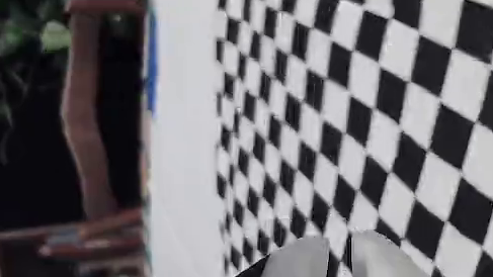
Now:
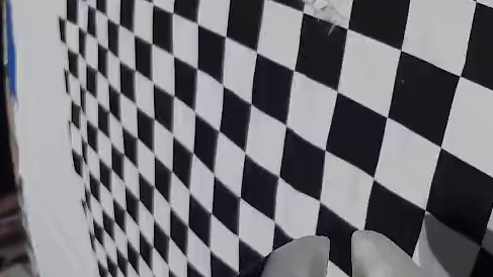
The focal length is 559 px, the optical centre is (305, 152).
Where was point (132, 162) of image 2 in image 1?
[287, 193]
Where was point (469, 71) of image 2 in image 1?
out of view
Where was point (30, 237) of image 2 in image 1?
[150, 251]
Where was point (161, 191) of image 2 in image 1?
[316, 225]
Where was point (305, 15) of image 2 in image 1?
[491, 71]
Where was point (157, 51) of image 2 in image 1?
[331, 87]
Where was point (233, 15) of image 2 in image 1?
[419, 62]
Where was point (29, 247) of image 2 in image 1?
[146, 261]
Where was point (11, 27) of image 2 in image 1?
[156, 42]
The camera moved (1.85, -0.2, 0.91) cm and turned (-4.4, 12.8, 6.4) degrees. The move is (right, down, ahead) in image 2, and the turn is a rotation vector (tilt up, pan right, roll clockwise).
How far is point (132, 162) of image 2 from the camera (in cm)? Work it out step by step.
Same point in image 1: (287, 193)
Lens distortion: too large to triangulate
Depth by eye ≈ 30.9 cm
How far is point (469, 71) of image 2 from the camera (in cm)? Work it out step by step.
Same point in image 1: out of view, so can't triangulate
Depth by eye ≈ 13.3 cm
